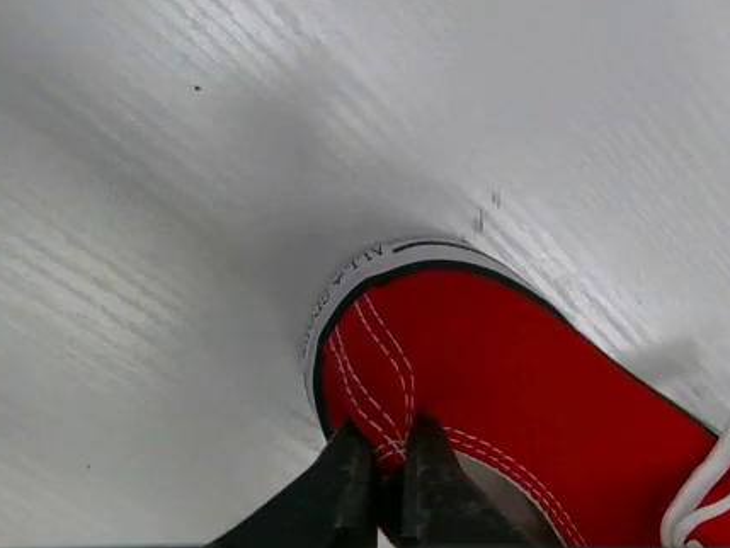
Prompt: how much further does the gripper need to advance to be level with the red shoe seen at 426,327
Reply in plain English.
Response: In the gripper's forward direction, the gap from the tips to the red shoe seen at 426,327 measures 18 millimeters.

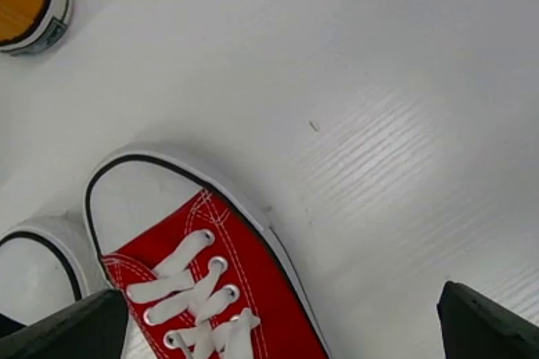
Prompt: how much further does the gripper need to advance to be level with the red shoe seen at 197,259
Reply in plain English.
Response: In the gripper's forward direction, the gap from the tips to the red shoe seen at 197,259 measures 84 millimeters.

